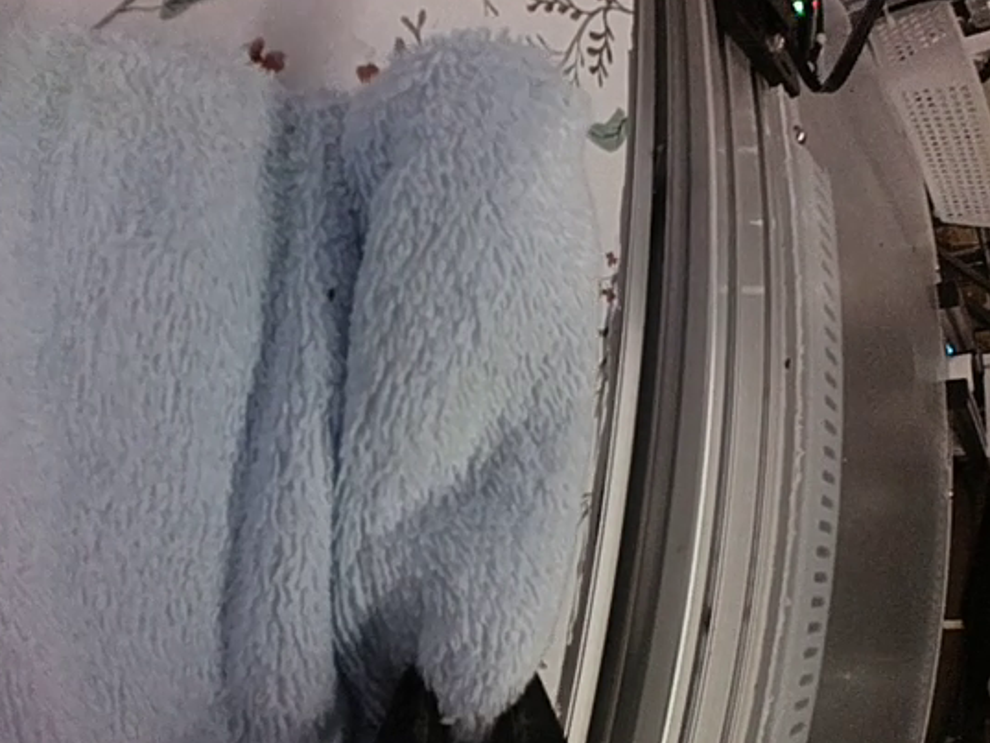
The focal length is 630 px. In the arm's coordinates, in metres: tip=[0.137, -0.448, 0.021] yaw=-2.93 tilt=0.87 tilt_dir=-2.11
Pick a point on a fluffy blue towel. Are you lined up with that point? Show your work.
Fluffy blue towel: pixel (242, 347)
Spot straight below the gripper: (412, 670)
Gap right in the picture: about -0.033 m
Gap up in the picture: about 0.056 m
Picture right, in the arm's axes = (cos(yaw), sin(yaw)) = (cos(-2.93), sin(-2.93)) = (-0.978, -0.210)
Picture up, in the arm's axes = (-sin(yaw), cos(yaw)) = (0.210, -0.978)
Move = gap right * picture right + gap up * picture up = -0.033 * (-0.978, -0.210) + 0.056 * (0.210, -0.978) = (0.044, -0.048) m
Target = tip + move = (0.137, -0.448) + (0.044, -0.048) = (0.181, -0.496) m
Length of the move = sqrt(0.044^2 + (-0.048)^2) = 0.065 m
Lined up (within 0.02 m)? 0.065 >= 0.02, so no
